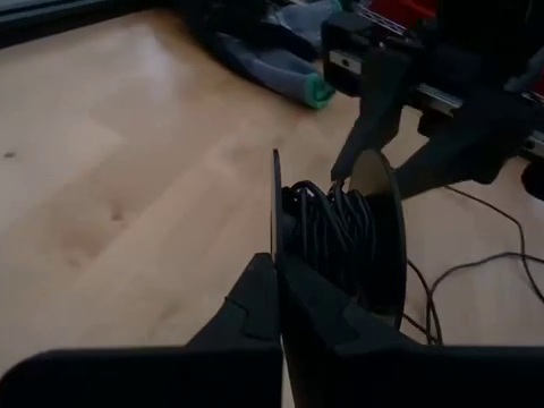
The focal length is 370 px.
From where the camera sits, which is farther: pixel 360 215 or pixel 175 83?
pixel 175 83

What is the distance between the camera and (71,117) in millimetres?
238

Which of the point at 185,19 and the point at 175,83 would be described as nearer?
the point at 175,83

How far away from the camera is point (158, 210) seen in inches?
8.32

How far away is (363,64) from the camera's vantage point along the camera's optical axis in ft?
0.735

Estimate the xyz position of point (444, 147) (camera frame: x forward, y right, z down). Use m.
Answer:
(0.195, 0.089, -0.029)

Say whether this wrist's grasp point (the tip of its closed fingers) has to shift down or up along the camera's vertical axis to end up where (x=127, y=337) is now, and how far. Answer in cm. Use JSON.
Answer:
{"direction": "down", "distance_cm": 3.9}

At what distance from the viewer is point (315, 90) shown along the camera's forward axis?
0.354 m

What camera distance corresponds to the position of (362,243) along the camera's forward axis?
0.119 m

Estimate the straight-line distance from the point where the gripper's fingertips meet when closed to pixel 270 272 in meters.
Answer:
0.020

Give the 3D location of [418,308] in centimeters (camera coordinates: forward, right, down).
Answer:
(23.8, 9.2, 6.7)

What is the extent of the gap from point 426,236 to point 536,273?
107 millimetres

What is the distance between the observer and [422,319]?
233 mm

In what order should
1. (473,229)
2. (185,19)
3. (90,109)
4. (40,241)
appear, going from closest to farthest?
(40,241)
(90,109)
(473,229)
(185,19)

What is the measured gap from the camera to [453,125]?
0.198m

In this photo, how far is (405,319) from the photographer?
22.7cm

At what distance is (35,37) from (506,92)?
0.331m

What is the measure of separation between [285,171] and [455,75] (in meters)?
0.126

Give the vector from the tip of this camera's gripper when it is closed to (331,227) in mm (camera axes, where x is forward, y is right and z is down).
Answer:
(8, 16, -13)

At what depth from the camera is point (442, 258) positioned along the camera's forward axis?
284 mm

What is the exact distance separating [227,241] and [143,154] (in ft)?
0.276

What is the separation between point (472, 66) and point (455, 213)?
0.524ft

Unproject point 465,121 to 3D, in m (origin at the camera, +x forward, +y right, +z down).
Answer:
(0.195, 0.099, -0.042)

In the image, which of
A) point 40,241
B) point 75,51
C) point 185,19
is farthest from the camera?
point 185,19

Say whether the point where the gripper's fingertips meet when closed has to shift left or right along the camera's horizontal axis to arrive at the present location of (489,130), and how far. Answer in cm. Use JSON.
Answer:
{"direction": "right", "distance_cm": 10.5}

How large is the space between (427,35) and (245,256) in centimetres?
16.9

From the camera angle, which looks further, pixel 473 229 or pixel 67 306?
pixel 473 229
